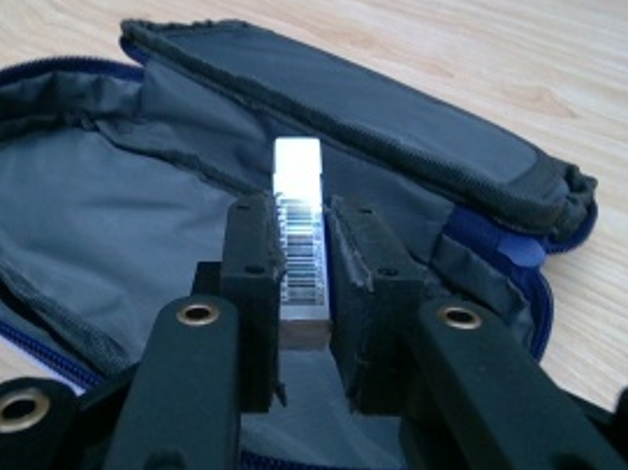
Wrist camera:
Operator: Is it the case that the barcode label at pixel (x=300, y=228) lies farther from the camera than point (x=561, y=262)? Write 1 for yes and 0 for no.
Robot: 0
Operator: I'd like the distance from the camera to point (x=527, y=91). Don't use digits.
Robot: Two hundred ninety-one millimetres
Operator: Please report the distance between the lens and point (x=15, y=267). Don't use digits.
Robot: One hundred sixty-five millimetres
